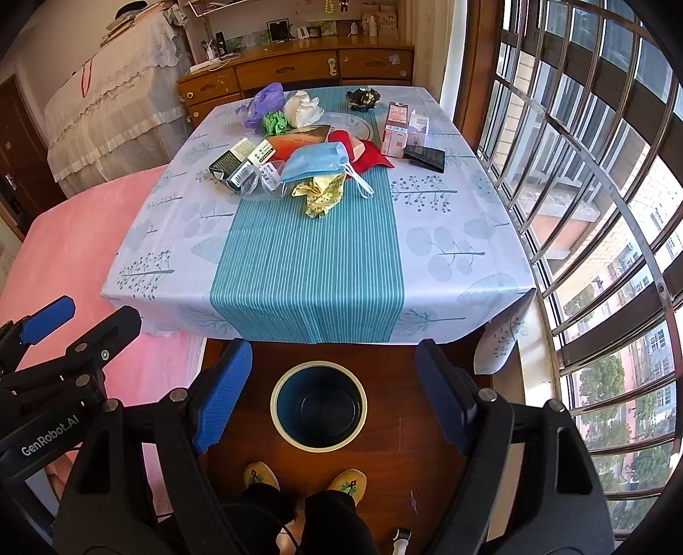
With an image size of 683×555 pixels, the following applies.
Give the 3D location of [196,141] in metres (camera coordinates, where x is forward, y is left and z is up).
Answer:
(0.543, 0.353, 0.326)

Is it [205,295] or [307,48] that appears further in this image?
[307,48]

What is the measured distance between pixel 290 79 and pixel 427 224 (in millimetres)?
1131

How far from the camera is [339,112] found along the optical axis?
1.745 feet

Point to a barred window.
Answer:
(598, 213)

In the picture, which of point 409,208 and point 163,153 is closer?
point 409,208

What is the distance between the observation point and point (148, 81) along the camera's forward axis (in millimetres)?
851

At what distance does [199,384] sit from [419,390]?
881mm

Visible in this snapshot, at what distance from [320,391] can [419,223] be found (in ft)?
2.299

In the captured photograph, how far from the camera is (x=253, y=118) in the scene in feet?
1.537

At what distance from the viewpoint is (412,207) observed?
1.157 feet

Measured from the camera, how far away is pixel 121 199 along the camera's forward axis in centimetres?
68.5

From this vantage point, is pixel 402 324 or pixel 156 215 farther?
pixel 156 215

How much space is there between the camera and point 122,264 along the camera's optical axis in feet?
1.129

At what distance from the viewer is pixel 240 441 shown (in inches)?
28.95

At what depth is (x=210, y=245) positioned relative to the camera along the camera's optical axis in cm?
34.4

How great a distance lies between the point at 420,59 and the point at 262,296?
110.2 cm

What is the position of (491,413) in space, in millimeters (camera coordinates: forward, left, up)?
(61, -48, -44)
